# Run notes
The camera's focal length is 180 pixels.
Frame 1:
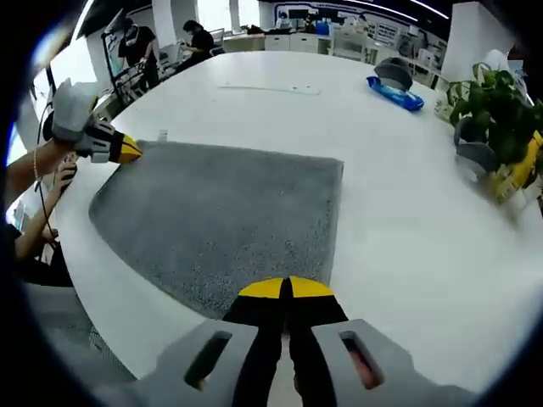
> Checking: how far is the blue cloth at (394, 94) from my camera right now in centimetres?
33.8 centimetres
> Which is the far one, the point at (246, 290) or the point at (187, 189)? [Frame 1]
The point at (187, 189)
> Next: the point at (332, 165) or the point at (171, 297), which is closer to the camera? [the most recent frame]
The point at (171, 297)
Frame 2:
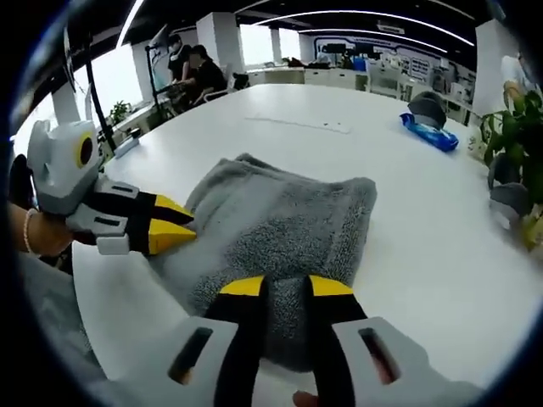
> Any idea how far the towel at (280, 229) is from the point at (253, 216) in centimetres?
2.7 centimetres
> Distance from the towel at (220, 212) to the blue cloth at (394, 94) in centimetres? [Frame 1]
48.8 centimetres
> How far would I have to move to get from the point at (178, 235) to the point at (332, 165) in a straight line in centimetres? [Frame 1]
16.8 centimetres
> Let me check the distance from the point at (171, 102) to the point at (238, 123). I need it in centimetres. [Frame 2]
207.5 centimetres
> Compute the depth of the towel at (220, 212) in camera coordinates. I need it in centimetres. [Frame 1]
16.2 centimetres
